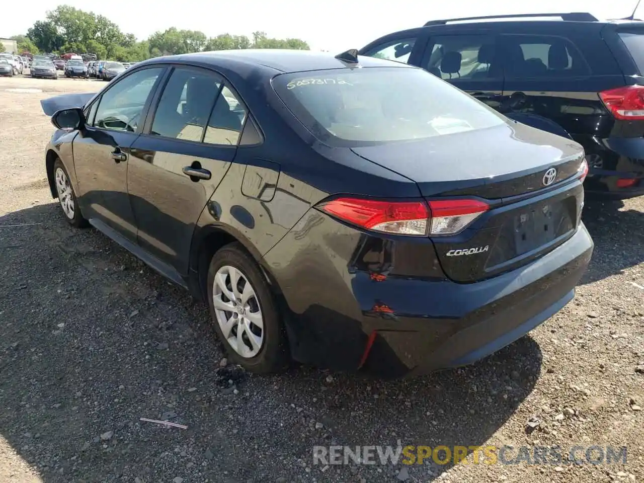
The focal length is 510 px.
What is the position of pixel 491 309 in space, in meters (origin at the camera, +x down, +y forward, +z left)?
(0.29, 2.16, -0.72)

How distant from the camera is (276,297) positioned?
2.43m

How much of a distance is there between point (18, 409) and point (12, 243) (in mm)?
2511

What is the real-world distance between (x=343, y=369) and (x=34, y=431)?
4.89 feet

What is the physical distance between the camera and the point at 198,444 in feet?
7.66

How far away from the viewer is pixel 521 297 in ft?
7.53

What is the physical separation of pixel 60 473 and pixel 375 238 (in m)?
1.68

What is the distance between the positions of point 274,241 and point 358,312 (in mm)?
531

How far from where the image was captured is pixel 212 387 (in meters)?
2.72

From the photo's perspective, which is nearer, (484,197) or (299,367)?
(484,197)

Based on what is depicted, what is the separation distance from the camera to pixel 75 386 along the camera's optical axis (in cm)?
272

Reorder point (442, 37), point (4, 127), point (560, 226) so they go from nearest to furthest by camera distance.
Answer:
1. point (560, 226)
2. point (442, 37)
3. point (4, 127)

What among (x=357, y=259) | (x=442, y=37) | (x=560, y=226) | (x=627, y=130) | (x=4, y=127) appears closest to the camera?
(x=357, y=259)

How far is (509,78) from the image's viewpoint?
493cm

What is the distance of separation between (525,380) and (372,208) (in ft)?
4.79

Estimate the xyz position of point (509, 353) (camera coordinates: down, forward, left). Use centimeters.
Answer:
(65, 296, -109)

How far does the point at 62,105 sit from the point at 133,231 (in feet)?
16.9

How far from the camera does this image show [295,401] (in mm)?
2605

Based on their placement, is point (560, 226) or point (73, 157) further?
point (73, 157)

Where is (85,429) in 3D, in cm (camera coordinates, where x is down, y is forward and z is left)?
(89, 241, 112)

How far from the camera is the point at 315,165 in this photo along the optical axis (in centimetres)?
221

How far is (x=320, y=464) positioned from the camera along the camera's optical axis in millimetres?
2234

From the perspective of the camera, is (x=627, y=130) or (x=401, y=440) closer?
(x=401, y=440)
